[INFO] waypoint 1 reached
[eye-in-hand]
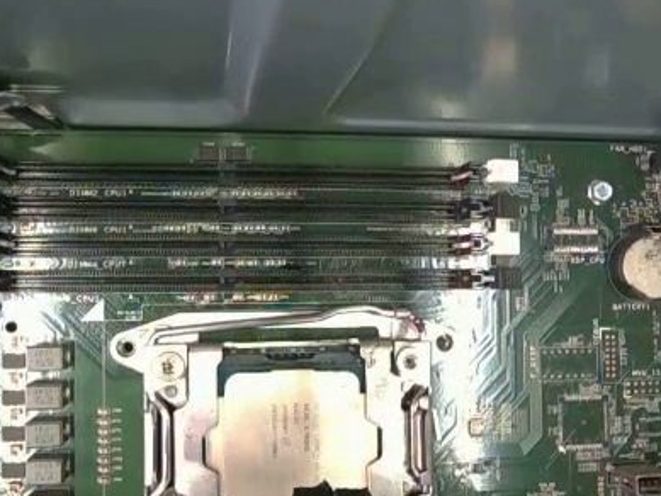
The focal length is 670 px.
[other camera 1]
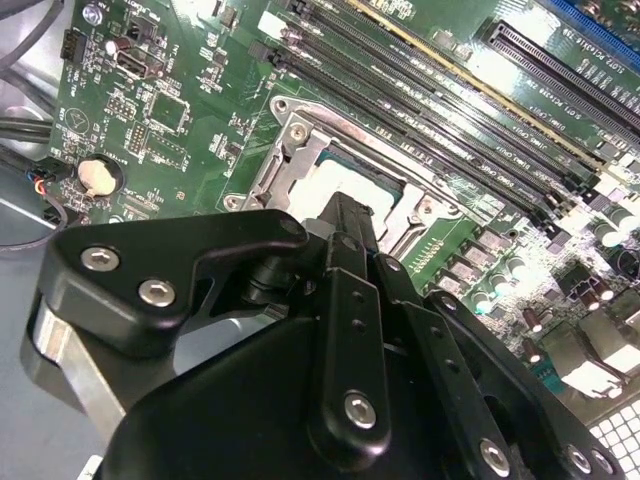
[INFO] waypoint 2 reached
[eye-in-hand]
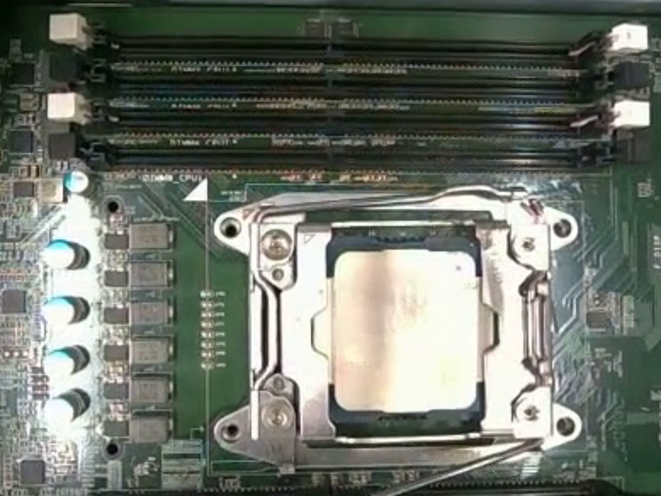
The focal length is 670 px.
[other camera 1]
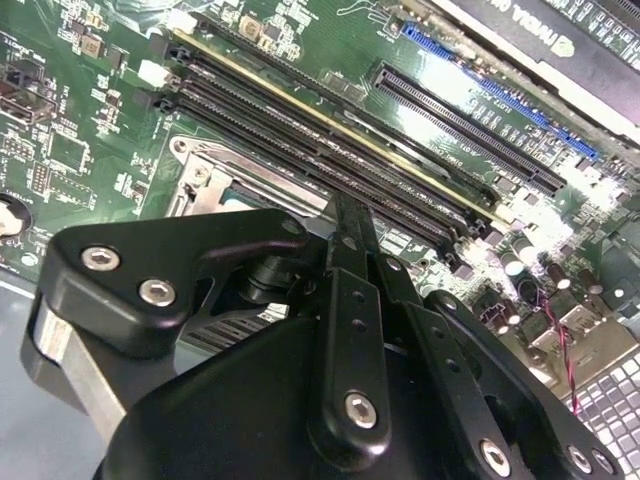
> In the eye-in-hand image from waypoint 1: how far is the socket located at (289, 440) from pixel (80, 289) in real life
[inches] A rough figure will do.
~3 inches.
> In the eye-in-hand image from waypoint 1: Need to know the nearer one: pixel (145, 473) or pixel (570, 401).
Pixel (145, 473).
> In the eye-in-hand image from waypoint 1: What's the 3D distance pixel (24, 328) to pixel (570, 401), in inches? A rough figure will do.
~7 inches.
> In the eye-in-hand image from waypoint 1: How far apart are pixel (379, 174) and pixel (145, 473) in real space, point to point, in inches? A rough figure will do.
~4 inches.
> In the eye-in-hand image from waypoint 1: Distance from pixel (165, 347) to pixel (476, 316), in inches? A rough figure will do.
~4 inches.
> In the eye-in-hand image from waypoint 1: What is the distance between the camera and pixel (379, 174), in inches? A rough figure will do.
~8 inches.
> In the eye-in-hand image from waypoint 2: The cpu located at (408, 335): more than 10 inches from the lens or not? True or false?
False.
